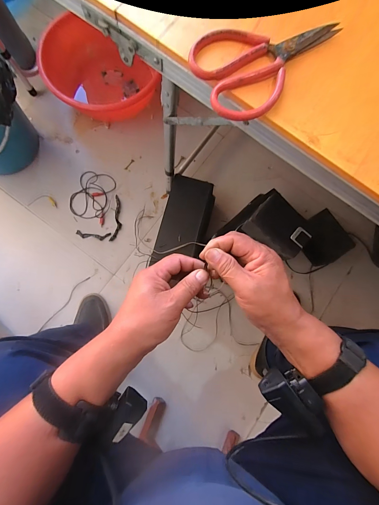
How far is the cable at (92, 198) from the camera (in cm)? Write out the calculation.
Edges: (99, 173), (84, 219)
Actual size parallel to the image plane ≈ 15.6 cm
Apparent size = √((99 - 84)² + (219 - 173)²) = 48 px
Focal length ≈ 250 px
Depth = focal length · actual size / apparent size = 250 · 15.6 / 48 = 81.2 cm
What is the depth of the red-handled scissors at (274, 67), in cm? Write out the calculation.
Edges: (198, 40), (339, 32)
Actual size parallel to the image plane ≈ 16.6 cm
Apparent size = √((339 - 198)² + (40 - 32)²) = 141 px
Depth = focal length · actual size / apparent size = 250 · 16.6 / 141 = 29.4 cm
